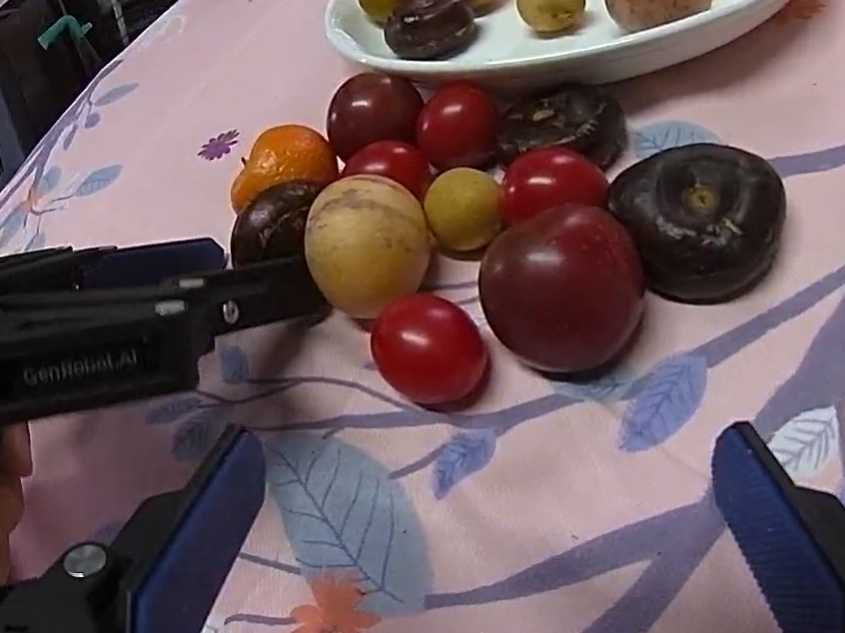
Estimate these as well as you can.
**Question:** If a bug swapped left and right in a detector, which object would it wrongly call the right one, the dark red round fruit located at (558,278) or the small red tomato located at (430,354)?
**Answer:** the small red tomato

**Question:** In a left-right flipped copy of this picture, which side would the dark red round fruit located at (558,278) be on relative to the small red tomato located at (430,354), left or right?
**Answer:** left

